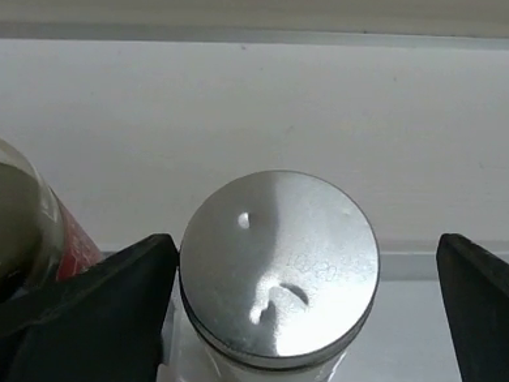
How far away does the silver lid sit from the point where this was shot (inches)? Tell me briefly.
It's about 6in away.

